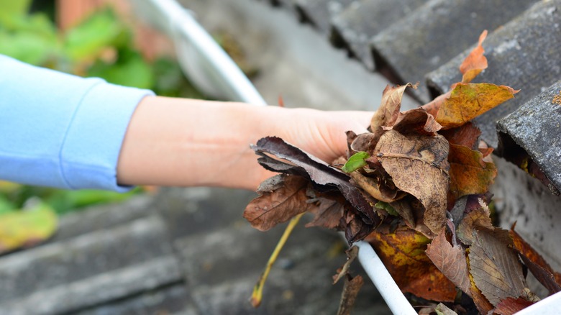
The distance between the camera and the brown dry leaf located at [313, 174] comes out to 55.7 cm.
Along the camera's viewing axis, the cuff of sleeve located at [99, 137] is 71.7 cm out.
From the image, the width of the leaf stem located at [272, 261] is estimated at 0.4 cm.
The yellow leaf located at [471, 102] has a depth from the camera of 55.3 cm.
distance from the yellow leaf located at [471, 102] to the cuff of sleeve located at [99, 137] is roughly 31.2 cm
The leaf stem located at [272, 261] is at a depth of 63.4 cm.
